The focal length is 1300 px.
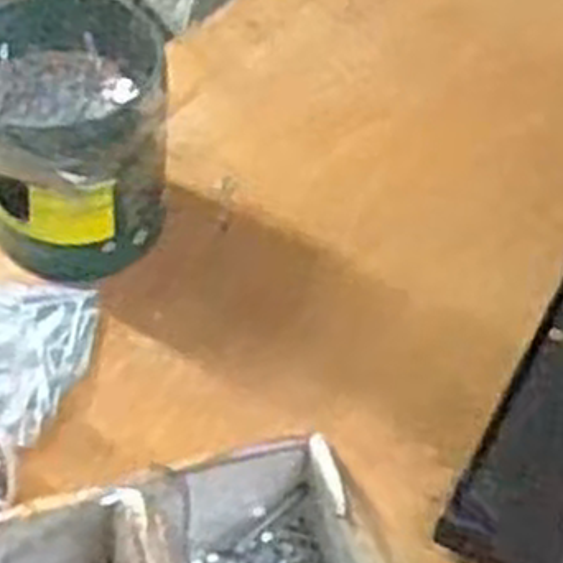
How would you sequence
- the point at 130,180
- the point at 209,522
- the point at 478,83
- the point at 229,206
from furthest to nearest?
the point at 478,83 → the point at 229,206 → the point at 130,180 → the point at 209,522

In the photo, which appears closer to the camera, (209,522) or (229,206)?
(209,522)

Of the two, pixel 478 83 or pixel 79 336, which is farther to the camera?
pixel 478 83

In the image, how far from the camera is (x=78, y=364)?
711 mm

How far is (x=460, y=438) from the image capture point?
70.1 centimetres

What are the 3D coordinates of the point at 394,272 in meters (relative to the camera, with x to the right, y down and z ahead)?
(0.065, -0.005, 0.770)

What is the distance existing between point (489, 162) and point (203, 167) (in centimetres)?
18.4

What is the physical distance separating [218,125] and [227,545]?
31.4cm

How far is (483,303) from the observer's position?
29.64 inches

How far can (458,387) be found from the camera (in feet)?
2.373

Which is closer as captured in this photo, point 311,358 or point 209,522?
point 209,522

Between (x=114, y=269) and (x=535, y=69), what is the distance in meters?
0.334

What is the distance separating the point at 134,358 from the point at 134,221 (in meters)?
0.079

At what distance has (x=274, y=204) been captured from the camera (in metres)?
0.808

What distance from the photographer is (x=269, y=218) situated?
788 millimetres

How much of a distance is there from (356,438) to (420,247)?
138mm

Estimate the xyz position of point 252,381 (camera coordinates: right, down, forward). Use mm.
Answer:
(-16, 55, 729)

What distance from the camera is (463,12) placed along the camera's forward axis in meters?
0.923

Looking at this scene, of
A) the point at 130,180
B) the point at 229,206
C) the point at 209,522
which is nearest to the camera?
the point at 209,522

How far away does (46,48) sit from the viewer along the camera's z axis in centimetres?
73.4

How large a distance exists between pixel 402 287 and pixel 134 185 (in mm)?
169

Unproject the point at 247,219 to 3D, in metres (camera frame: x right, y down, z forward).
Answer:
(-0.020, -0.037, 0.782)

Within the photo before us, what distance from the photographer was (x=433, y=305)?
29.70 inches
